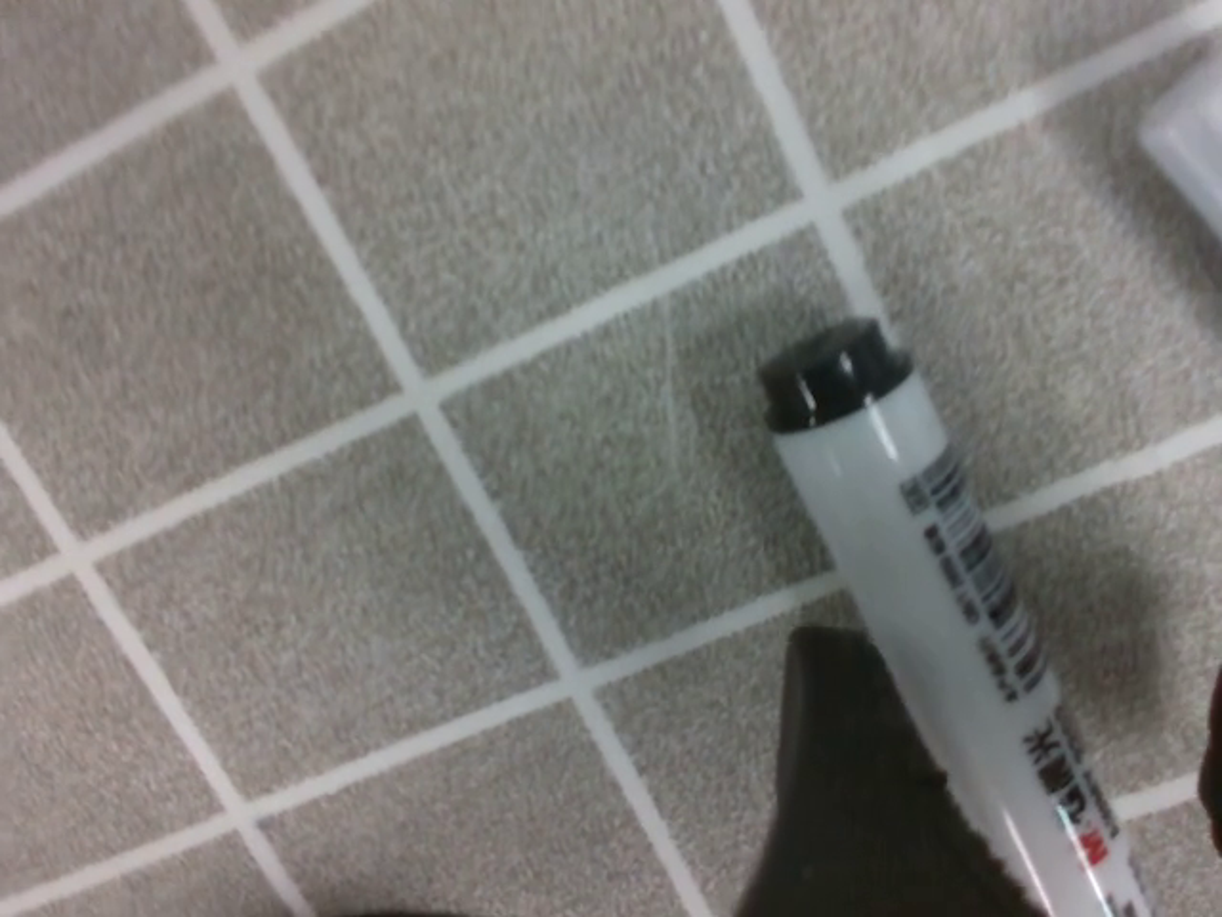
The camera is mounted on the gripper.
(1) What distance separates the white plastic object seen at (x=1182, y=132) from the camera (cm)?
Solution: 10.2
